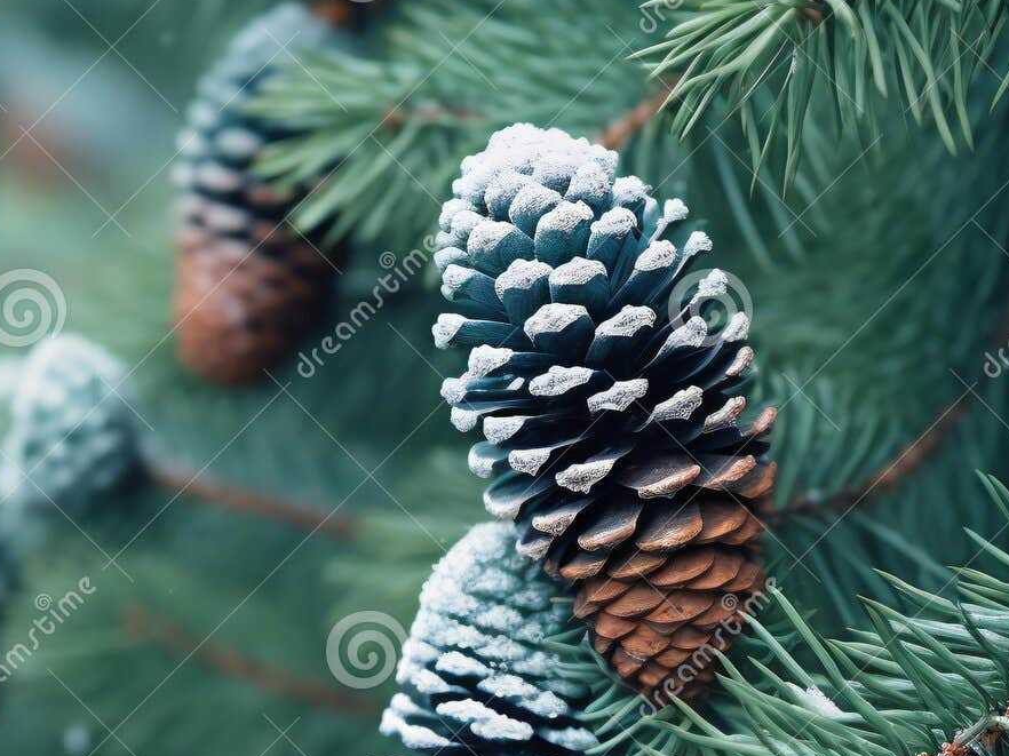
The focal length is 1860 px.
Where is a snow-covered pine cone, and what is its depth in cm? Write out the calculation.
Pixel: (609, 400)
Edges: (515, 126), (701, 692)
Size in the image = √((701 − 515)² + (692 − 126)²) = 596 px
True size ≈ 9.1 cm
Distance from the camera = focal length × true size / size in the image = 1860 × 9.1 / 596 = 28.4 cm
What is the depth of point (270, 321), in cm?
41.1
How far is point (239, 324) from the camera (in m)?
0.410
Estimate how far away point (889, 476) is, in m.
0.334
